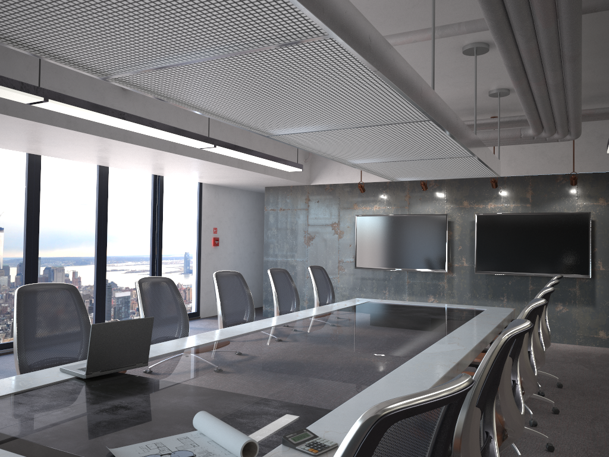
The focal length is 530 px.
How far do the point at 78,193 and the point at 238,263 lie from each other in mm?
4114

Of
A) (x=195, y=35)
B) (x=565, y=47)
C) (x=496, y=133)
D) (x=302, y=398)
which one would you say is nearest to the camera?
(x=195, y=35)

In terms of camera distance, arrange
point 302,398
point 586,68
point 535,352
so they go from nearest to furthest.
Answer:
point 302,398
point 535,352
point 586,68

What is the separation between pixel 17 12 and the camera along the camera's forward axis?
2.02 m

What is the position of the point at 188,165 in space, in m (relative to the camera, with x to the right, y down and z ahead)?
(-1.66, -0.91, 7.56)

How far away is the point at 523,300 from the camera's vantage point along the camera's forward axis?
8128 mm

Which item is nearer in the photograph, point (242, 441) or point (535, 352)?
point (242, 441)

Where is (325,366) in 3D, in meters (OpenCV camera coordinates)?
(0.12, 0.78, 3.00)

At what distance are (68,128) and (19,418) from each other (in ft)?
12.5

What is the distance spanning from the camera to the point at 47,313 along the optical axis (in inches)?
129

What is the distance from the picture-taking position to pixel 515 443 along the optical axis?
3.88 m

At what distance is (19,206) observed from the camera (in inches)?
270

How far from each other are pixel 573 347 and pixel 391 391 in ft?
20.5

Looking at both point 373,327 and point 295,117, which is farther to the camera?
point 373,327

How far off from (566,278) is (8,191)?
7.86 metres

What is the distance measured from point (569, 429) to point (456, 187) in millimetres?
5031

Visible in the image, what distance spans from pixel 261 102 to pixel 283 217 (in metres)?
6.90

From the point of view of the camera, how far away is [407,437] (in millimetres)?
1212

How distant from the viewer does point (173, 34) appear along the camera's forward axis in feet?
7.27

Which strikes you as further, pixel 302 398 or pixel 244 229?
pixel 244 229

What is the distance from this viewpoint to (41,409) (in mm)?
2173

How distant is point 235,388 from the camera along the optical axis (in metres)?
2.51

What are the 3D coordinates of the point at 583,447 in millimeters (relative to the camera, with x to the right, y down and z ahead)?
(2012, 1580, 3801)
